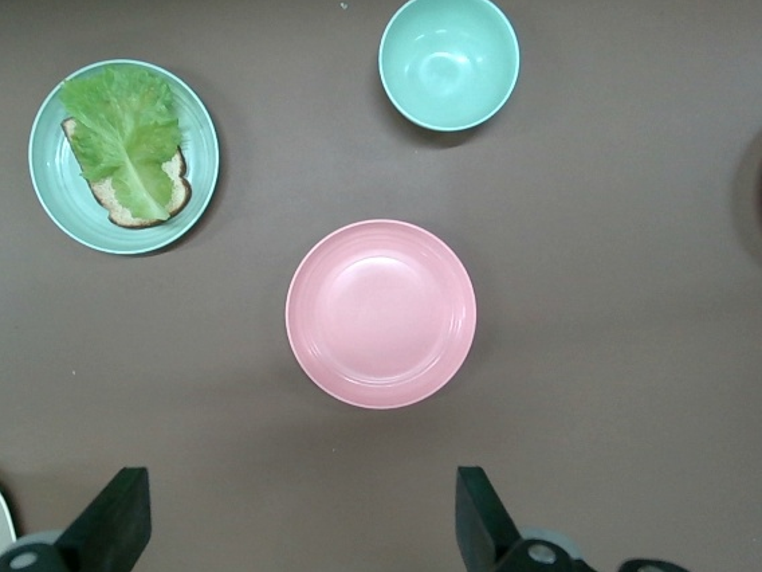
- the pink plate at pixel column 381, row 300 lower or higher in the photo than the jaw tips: higher
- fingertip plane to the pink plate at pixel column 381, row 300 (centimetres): 39.8
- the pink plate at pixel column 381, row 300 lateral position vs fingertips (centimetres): right 5.8
